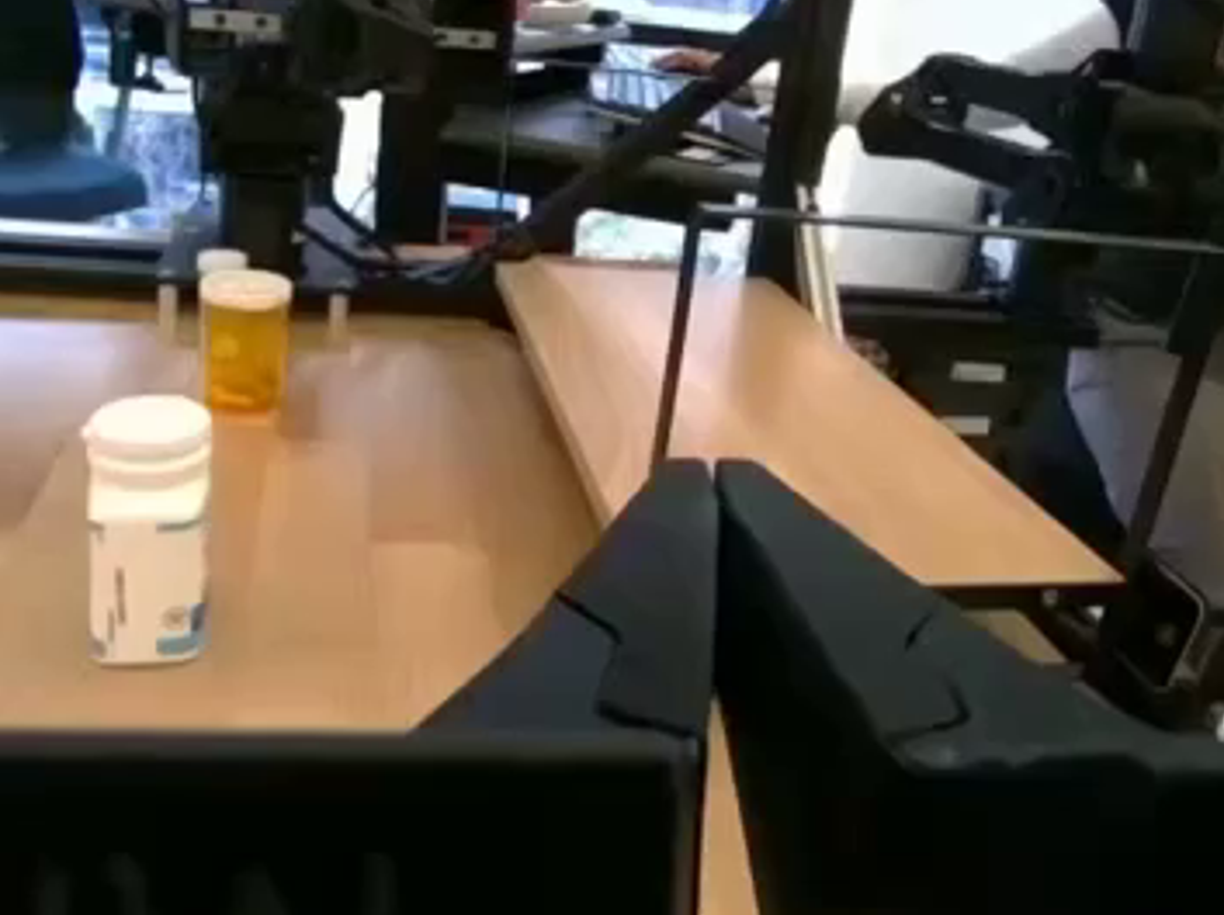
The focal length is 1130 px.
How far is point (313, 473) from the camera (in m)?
0.534
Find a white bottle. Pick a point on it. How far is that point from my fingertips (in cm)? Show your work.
Where the fingertips would meet: pixel (714, 519), depth ≈ 11.0 cm
White bottle: pixel (150, 434), depth ≈ 37.0 cm
Forward = object depth − fingertip depth = 37.0 − 11.0 = 26.0 cm
Right of the fingertips ≈ -16.2 cm
Down from the fingertips ≈ 1.8 cm
Total distance = √(forward² + right² + down²) = √(26.0² + (-16.2)² + 1.8²) = 30.7 cm
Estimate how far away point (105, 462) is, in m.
0.365
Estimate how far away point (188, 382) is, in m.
0.617
